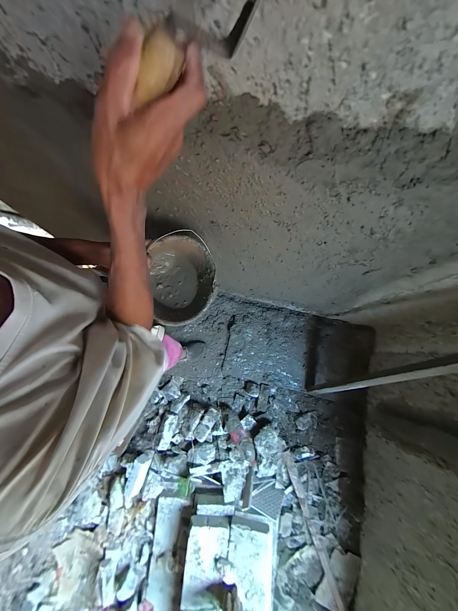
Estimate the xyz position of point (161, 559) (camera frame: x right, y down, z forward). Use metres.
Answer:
(-0.384, 1.436, 1.174)

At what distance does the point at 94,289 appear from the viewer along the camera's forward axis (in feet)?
1.087

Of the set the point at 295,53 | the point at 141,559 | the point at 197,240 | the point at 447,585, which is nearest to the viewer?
the point at 295,53

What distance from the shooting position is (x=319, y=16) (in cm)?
23.6

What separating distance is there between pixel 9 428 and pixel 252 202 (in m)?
0.539

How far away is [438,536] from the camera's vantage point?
0.833 meters

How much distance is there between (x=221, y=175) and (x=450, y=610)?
5.433 feet

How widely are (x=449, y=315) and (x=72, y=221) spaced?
160.0 cm

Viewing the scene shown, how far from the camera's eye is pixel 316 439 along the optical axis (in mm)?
1345

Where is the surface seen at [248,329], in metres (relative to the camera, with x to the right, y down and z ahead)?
(0.136, 0.168, 1.425)

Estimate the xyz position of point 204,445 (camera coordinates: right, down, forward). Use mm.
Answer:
(-155, 884, 1312)

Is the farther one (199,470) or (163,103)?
(199,470)

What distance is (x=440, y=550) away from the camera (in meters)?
0.825

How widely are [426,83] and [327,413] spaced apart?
1563mm

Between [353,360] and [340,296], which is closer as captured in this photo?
[340,296]

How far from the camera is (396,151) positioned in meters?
0.340

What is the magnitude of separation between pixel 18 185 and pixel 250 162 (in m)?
0.744

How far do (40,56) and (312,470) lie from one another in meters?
1.921

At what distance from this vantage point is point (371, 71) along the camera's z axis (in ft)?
0.881

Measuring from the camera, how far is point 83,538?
1.261 metres

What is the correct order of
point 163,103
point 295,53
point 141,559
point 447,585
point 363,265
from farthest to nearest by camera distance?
point 141,559, point 447,585, point 363,265, point 295,53, point 163,103

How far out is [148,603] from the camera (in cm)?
116.2

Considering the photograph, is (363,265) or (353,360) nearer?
(363,265)
